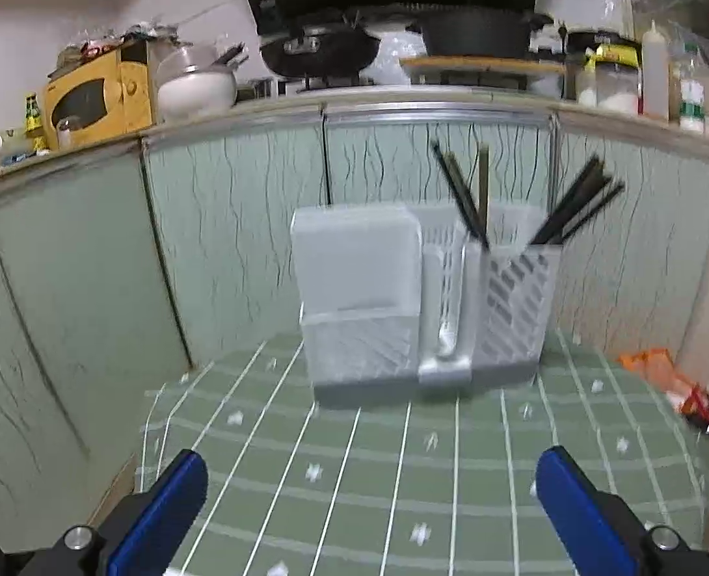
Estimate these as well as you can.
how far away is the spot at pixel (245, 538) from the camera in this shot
~25.4 cm
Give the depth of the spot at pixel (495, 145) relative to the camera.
~70.9 cm
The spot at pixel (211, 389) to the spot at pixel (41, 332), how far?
~43.5 cm
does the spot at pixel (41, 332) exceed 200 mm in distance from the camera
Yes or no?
yes
